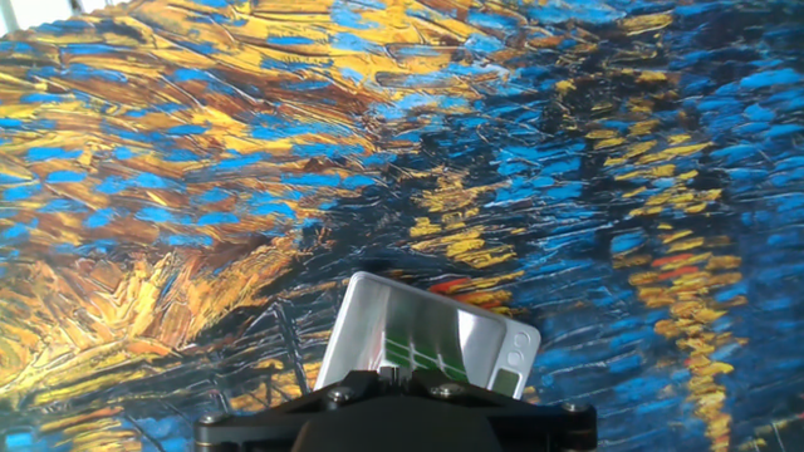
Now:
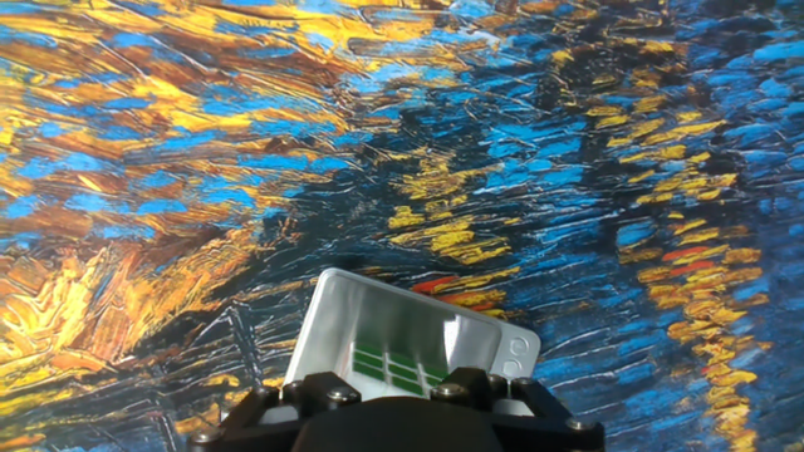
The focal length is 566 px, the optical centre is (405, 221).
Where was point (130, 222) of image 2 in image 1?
[191, 232]
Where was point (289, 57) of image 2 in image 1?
[325, 88]
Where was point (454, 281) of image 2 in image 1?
[466, 283]
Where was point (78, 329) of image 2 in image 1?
[148, 321]
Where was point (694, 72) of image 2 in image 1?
[684, 98]
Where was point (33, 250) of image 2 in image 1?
[109, 254]
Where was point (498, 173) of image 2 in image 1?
[506, 189]
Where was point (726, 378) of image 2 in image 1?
[706, 369]
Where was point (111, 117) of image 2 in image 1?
[173, 141]
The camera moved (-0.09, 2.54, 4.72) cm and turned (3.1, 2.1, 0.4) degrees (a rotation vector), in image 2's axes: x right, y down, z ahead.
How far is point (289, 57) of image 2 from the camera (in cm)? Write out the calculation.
In image 1: (325, 88)
Lens distortion: small
Corrected for the turn = (325, 88) rotated by (-3.1, -2.1, -0.4) degrees = (304, 120)
Shift in y = 120 - 57 = 63 px
Pixels from centre = 120 - 221 = -101 px
Depth = (focal length · move down - pixels from centre · move ahead) / shift = (566 · 2.54 - (-101) · 4.72) / 63 = (1437.64 - (-476.72)) / 63 = 1914.36 / 63 = 30.4 cm
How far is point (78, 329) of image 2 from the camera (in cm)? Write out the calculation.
In image 1: (148, 321)
Lens distortion: small
Corrected for the turn = (148, 321) rotated by (-3.1, -2.1, -0.4) degrees = (120, 357)
Shift in x = 120 - 78 = 42 px
Pixels from centre = 120 - 405 = -285 px
Depth = (focal length · move right - pixels from centre · move ahead) / shift = (566 · (-0.09) - (-285) · 4.72) / 42 = (-50.94 - (-1345.2)) / 42 = 1294.26 / 42 = 30.8 cm
